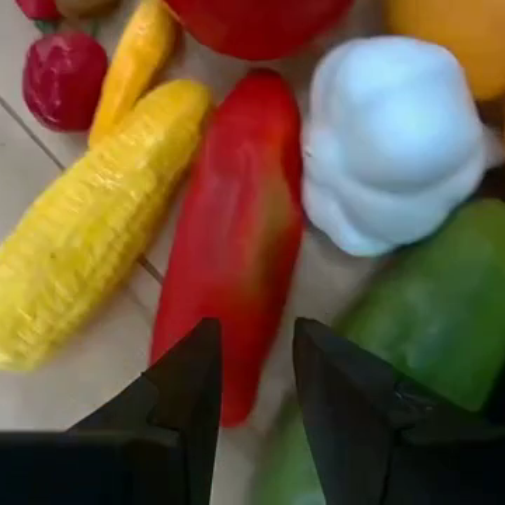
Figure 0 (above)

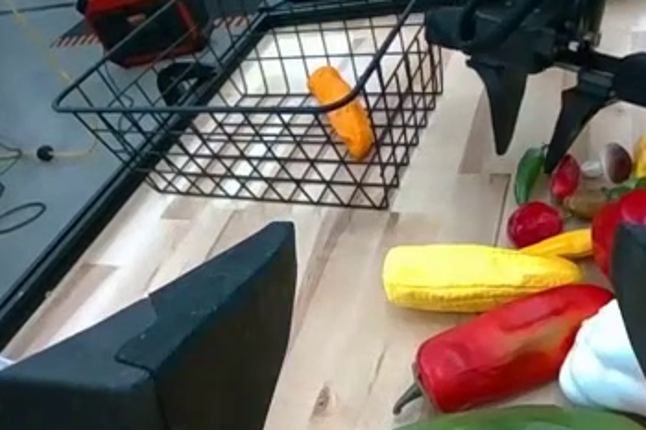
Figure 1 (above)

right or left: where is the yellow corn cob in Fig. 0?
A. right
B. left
B.
